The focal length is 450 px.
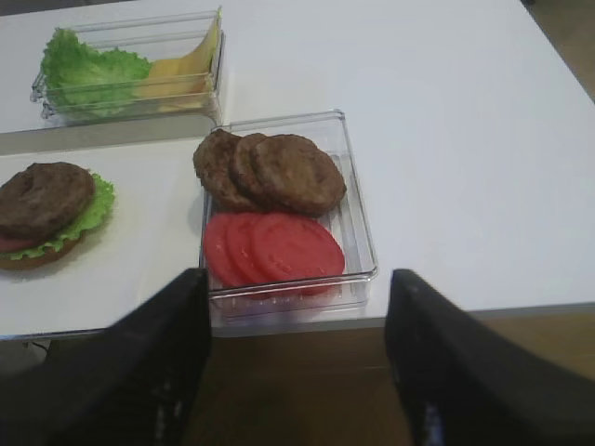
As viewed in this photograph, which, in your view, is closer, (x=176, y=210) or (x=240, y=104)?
(x=176, y=210)

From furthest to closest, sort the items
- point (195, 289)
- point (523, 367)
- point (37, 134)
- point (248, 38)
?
point (248, 38) > point (37, 134) > point (195, 289) > point (523, 367)

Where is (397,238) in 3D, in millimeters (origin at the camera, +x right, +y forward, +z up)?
(86, 400, -26)

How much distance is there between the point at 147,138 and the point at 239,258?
24.4 cm

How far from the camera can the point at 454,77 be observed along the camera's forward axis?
54.7 cm

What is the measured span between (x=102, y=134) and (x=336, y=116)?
0.862 ft

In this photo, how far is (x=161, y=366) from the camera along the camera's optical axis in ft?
0.277

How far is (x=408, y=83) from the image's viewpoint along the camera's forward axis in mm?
548

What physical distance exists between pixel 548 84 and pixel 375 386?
0.782 meters

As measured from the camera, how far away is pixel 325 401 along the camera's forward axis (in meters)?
1.052

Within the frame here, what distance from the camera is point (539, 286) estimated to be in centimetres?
35.8

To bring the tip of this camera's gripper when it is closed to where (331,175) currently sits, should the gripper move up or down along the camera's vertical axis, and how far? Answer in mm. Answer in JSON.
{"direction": "up", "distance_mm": 57}

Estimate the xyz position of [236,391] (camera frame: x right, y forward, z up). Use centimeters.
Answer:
(-15.0, 108.0, -43.3)

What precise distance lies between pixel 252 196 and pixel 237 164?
0.102 feet

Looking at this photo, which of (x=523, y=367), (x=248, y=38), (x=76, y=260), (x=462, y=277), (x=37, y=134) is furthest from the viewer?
(x=248, y=38)

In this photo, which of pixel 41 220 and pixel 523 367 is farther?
pixel 41 220

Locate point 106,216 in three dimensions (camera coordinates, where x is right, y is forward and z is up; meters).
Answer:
(-0.188, 0.444, -0.008)

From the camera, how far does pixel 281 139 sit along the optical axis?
1.376 ft

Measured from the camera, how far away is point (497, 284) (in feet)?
1.187

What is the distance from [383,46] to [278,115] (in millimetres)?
186

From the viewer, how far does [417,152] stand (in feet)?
1.535

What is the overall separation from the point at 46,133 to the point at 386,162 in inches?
14.70

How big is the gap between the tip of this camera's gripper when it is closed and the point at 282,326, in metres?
0.243

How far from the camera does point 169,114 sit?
498 millimetres

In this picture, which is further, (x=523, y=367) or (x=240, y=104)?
(x=240, y=104)

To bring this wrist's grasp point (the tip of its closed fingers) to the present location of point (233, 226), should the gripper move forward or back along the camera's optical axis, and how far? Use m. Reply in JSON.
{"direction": "forward", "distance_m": 0.243}

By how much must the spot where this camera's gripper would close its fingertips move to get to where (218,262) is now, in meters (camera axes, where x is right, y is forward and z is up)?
(-0.061, 0.216, -0.015)
